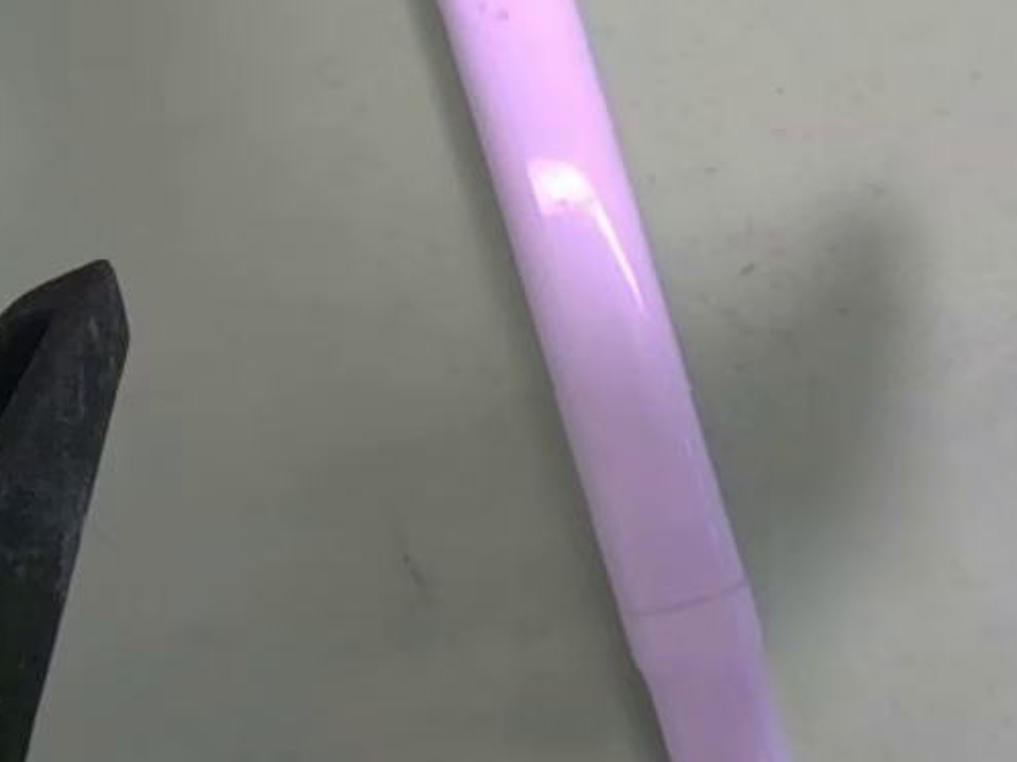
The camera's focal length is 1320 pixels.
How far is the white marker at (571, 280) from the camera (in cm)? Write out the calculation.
Physical size ≈ 1.6 cm
Opposite edges: (525, 294), (652, 257)
Size in pixels = √((652 − 525)² + (294 − 257)²) = 132 px
Depth = focal length × physical size ÷ size in pixels = 1320 × 1.6 ÷ 132 = 16.0 cm
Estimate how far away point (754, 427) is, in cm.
16.7
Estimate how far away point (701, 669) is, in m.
0.162
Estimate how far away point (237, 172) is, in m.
0.172
